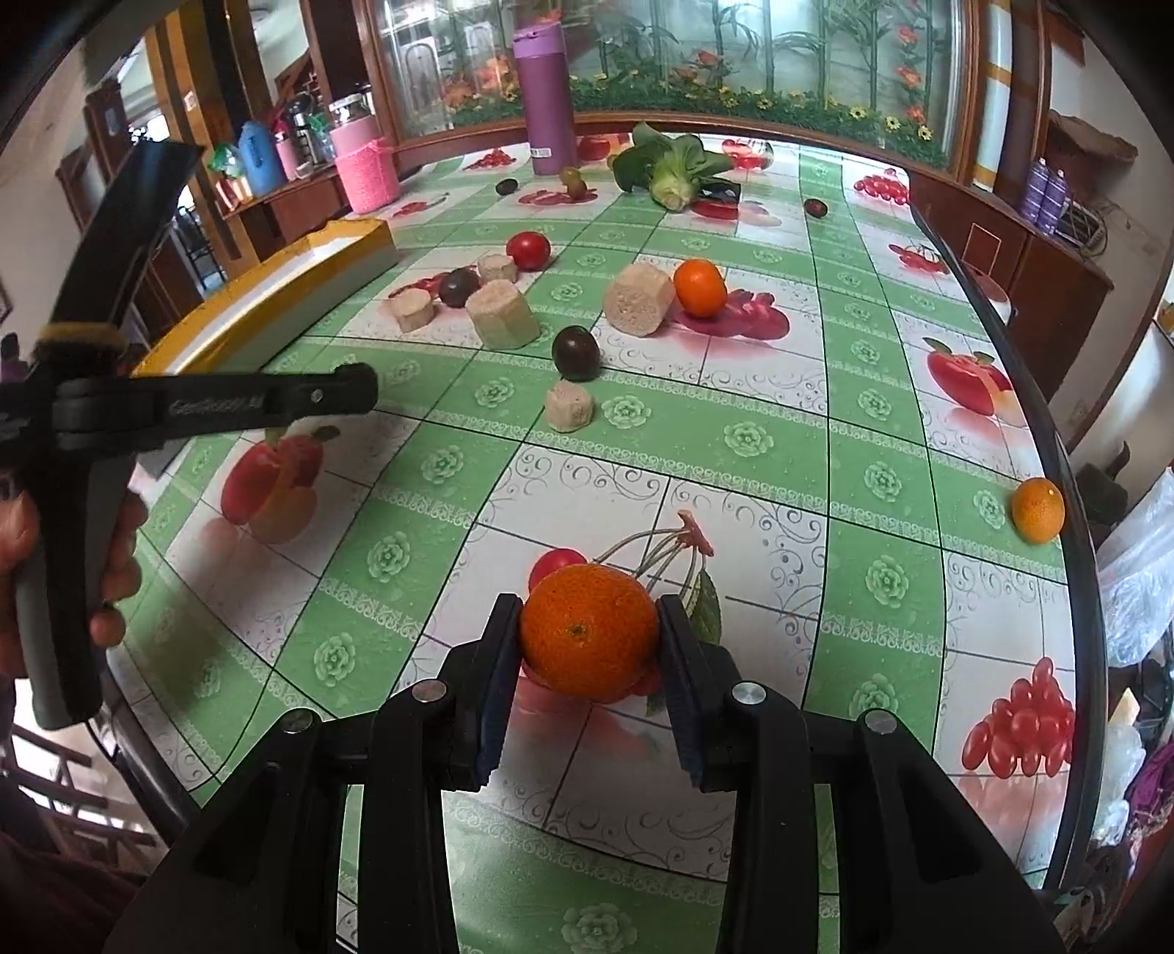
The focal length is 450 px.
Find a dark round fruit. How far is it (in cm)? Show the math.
Location: (577, 352)
Edges: (554, 361), (598, 346)
Size in the image = sqrt((598 - 554)^2 + (361 - 346)^2) = 46 px
Actual size ≈ 2.3 cm
Distance from the camera = focal length * actual size / size in the image = 450 * 2.3 / 46 = 22.5 cm
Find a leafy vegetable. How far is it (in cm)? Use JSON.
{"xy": [658, 164], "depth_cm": 35.3}
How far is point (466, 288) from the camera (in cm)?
27.2
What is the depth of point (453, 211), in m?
0.423
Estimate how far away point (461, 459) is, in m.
0.199
